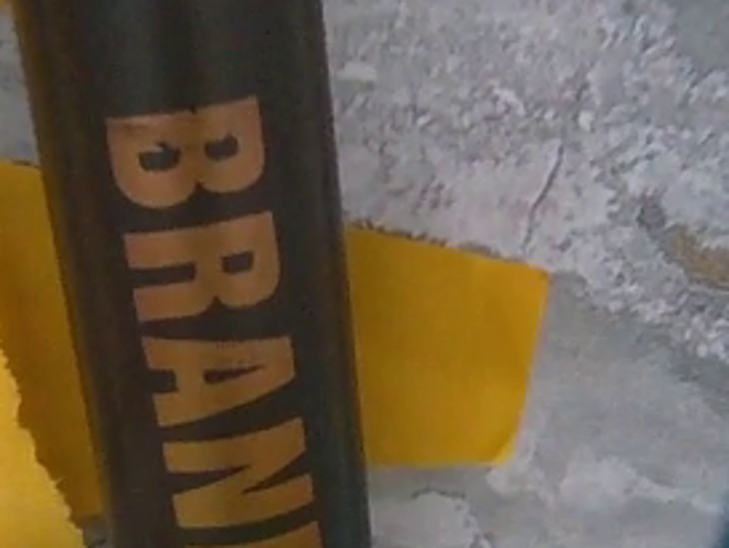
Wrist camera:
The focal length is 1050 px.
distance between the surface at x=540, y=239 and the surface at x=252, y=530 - 4.5 cm.
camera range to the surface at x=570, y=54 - 10.7 cm.
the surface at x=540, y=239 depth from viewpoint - 10.9 cm.
